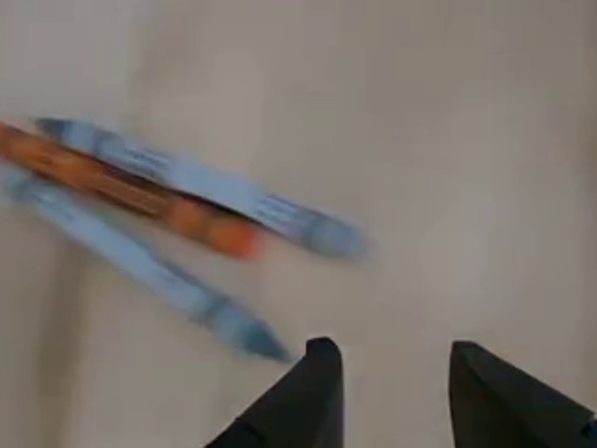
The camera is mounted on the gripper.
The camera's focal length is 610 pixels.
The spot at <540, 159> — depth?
5.8 inches

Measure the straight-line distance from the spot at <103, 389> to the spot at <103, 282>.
1.1 inches

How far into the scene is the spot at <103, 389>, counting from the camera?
6.2 inches

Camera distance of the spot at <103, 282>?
6.4 inches

